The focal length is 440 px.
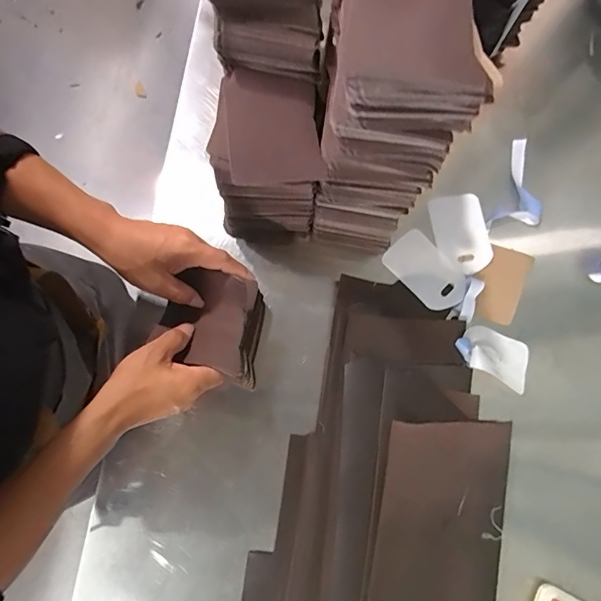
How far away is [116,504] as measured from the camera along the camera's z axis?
50.2 centimetres

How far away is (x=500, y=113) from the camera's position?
676 millimetres

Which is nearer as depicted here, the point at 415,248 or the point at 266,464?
the point at 266,464

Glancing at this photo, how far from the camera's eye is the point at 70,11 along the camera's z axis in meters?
1.629

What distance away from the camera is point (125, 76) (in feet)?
5.140

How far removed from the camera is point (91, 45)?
5.256 ft

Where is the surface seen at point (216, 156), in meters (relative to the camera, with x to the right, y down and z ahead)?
(-0.082, -0.141, 0.429)

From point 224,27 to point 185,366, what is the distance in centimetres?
33.0

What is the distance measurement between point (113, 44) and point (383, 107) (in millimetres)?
1665

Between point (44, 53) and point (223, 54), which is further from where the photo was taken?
point (44, 53)

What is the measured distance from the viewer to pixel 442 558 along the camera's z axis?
50.3cm

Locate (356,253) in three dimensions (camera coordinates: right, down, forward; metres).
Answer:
(0.082, -0.069, 0.640)

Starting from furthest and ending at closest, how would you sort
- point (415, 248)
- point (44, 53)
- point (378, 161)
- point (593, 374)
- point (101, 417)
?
point (44, 53)
point (593, 374)
point (415, 248)
point (378, 161)
point (101, 417)

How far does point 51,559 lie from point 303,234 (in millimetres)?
1284

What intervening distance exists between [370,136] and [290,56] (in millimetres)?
140

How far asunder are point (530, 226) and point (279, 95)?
424 millimetres

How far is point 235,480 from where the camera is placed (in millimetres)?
520

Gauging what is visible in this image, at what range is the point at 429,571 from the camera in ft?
1.633

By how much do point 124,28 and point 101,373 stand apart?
1560 millimetres

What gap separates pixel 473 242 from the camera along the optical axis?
1.998 feet

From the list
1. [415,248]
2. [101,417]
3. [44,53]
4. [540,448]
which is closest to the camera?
[101,417]

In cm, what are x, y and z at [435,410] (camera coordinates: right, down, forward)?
(17.0, 13.9, 55.0)

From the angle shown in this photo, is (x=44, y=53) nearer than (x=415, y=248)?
No
